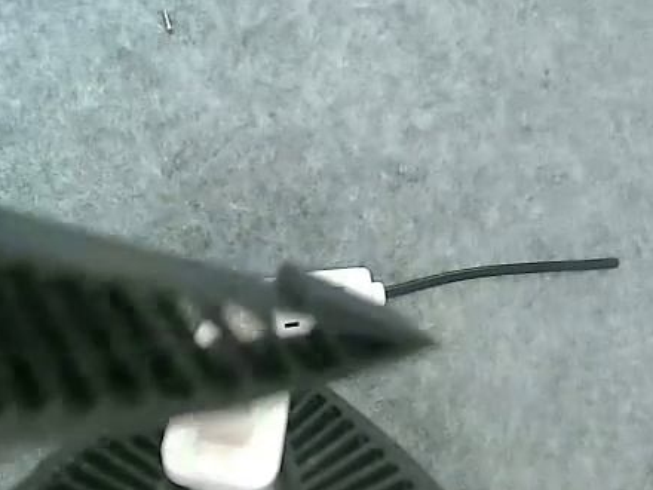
Depth estimate for point (77,337), please.
1. 13 cm
2. 1 cm
3. 6 cm
4. 3 cm
Answer: 3
Which would the camera see as farther away: point (629,28) or point (214,233)?
1. point (214,233)
2. point (629,28)
Answer: 2
Would you say point (407,443) lies more than 20 cm from where the camera is?
1. Yes
2. No
Answer: 1
What's the camera depth reading for point (555,61)?
1. 101 cm
2. 71 cm
3. 50 cm
4. 35 cm
Answer: 4
How far away does point (386,49) sit from the point where this was shot?
1. 16 cm
2. 23 cm
3. 33 cm
Answer: 3
Find the real distance, not the image one, between point (214,233) and point (407,443).
1. 8 cm
2. 13 cm
3. 23 cm
Answer: 2
From this vantage point, how far off is point (328,161)?
1. 50 cm
2. 20 cm
3. 32 cm
Answer: 3
